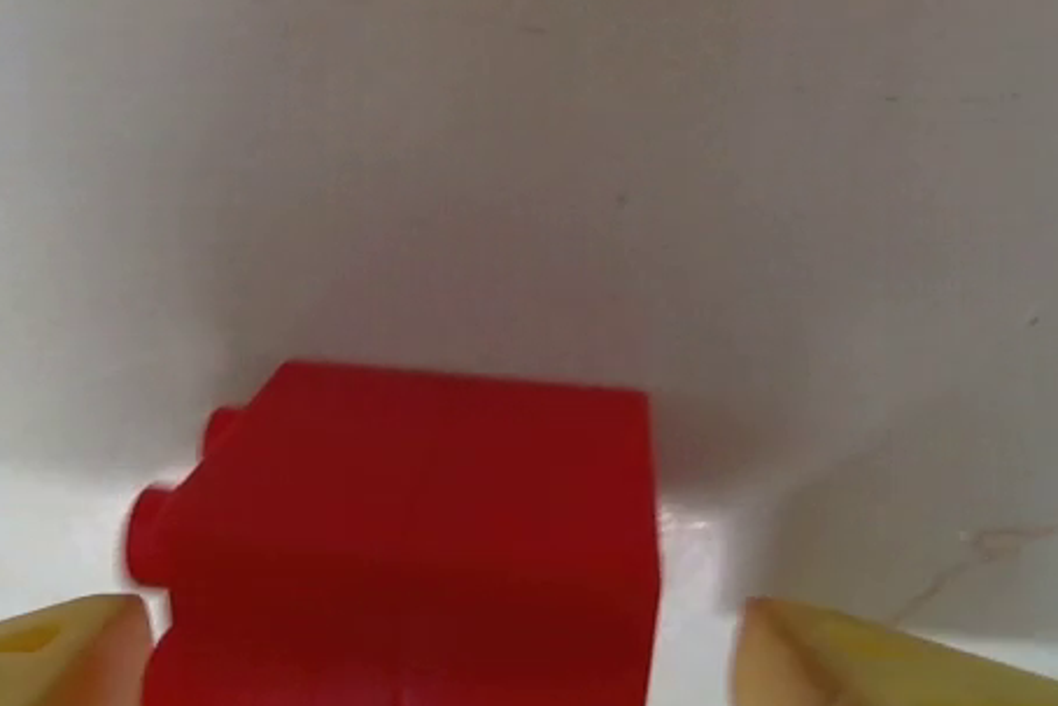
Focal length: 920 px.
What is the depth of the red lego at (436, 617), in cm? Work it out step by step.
Physical size ~ 3.8 cm
Edges: (168, 594), (655, 637)
Size in pixels = sqrt((655 - 168)**2 + (637 - 594)**2) = 489 px
Distance from the camera = focal length * physical size / size in pixels = 920 * 3.8 / 489 = 7.1 cm
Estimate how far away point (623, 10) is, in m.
0.080
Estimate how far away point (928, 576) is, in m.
0.095
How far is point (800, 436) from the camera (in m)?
0.092
